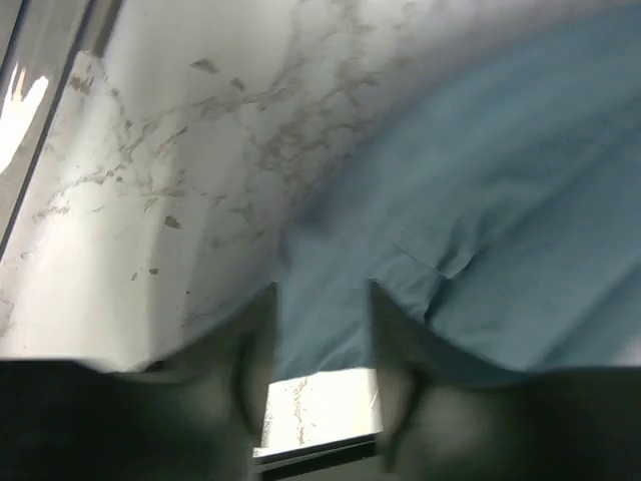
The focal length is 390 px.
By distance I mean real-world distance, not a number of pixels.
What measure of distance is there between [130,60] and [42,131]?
0.055 metres

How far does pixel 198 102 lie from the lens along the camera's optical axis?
218 millimetres

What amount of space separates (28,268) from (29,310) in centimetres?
2.6

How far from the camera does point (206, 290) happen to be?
0.874ft

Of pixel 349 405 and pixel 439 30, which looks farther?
pixel 349 405

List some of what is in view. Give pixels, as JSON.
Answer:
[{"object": "cloth", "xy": [501, 180]}]

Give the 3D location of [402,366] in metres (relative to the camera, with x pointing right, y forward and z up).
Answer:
(0.015, 0.077, -0.024)

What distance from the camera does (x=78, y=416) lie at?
35 mm

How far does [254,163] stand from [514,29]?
0.779ft

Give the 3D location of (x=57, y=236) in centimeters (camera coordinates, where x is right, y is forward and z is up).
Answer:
(-14.5, 20.9, 0.3)

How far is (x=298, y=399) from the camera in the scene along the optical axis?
1.172 feet

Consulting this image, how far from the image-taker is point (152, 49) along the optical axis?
0.197 m

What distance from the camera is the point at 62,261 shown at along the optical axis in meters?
0.215

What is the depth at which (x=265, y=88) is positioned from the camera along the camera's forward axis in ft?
0.764

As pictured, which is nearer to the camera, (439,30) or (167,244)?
(167,244)

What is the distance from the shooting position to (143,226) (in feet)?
0.753

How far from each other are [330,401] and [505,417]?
1.209 ft

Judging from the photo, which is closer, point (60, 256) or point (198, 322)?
point (60, 256)
